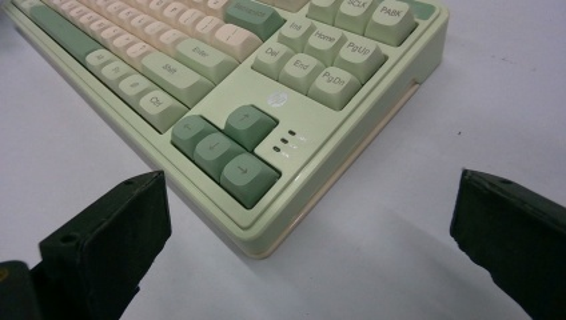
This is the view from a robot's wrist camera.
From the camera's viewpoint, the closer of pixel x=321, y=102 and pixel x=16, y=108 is pixel x=321, y=102.
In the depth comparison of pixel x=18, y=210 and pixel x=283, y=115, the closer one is pixel x=283, y=115.
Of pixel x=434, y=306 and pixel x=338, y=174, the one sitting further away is pixel x=338, y=174.
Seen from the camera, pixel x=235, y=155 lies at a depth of 0.118 metres.
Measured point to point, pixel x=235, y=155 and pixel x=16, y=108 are 0.206 metres apart.
